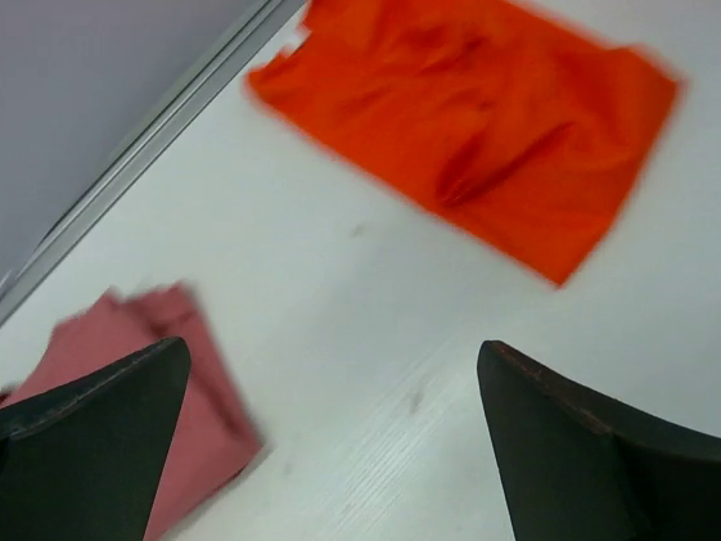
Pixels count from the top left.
How far is the spot at pixel x=483, y=446 from where the picture was taken? about 0.390m
How far is the spot at pixel x=662, y=524 from where the picture was taken? about 0.062m
How far is the spot at pixel x=525, y=306 from where the picture was taken? about 0.409m
How far is the spot at pixel x=325, y=460 from where the picture was taken? about 0.422m
How far is the spot at pixel x=106, y=183 from where the picture was taken? about 0.576m
How far is the spot at pixel x=516, y=190 from where the picture was taken? about 0.425m
Need depth of the spot at pixel x=86, y=334 from the camera. about 0.452m
How far do you reckon the spot at pixel x=483, y=446 is from the spot at pixel x=86, y=334? about 0.363m
